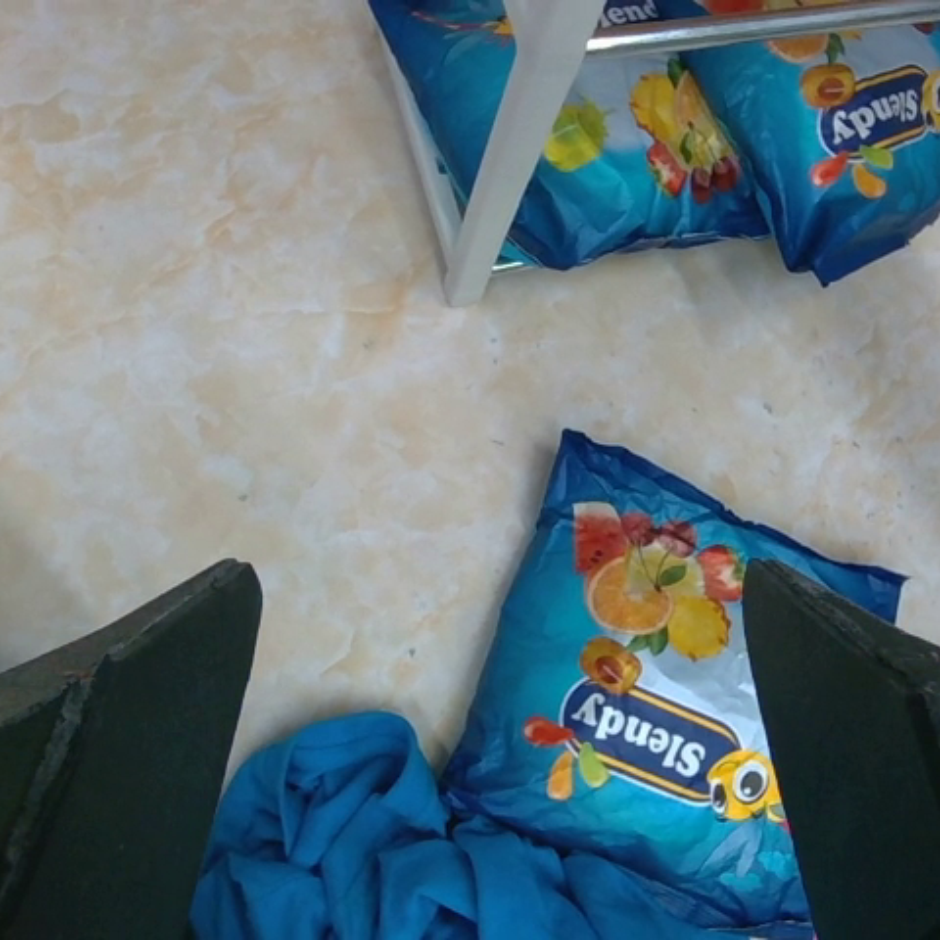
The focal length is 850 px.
<question>Tell me if the teal-blue cloth at (343, 860) is on the left or right side of the fingertips as seen in the image.</question>
<answer>left</answer>
<question>To get the teal-blue cloth at (343, 860) over to the blue bag at (610, 758), would it have to go right or left in the image?</question>
<answer>right</answer>
